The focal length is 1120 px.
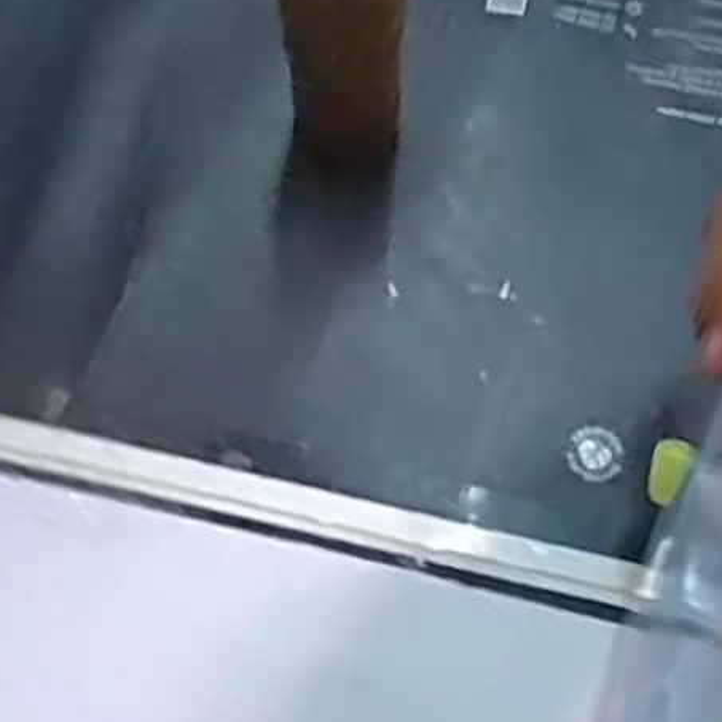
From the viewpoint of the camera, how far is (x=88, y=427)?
0.407 metres

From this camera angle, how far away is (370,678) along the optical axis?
37.9cm

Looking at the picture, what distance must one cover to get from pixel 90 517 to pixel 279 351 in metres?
0.091

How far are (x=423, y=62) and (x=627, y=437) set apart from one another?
172 mm

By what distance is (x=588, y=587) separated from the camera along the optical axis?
1.252 feet

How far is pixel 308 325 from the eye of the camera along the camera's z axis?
0.424m

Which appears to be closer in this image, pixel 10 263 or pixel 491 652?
pixel 491 652

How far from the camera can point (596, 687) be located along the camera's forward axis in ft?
1.216

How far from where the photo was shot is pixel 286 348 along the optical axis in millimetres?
421

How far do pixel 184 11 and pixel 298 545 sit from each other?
228 mm

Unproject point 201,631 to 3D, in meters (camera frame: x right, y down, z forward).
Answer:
(-0.055, 0.094, 0.388)

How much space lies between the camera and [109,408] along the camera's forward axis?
0.411 metres

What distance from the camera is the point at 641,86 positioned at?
1.490 feet

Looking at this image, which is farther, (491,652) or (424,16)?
(424,16)

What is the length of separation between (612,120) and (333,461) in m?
0.180

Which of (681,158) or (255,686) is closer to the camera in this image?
(255,686)

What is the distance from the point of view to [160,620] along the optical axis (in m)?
0.390

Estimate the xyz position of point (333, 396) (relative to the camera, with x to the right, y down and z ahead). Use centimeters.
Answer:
(-1.0, 1.3, 41.2)

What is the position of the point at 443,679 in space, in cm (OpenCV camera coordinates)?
(2.8, 10.8, 37.6)

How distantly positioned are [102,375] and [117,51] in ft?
0.454

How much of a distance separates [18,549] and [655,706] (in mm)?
227
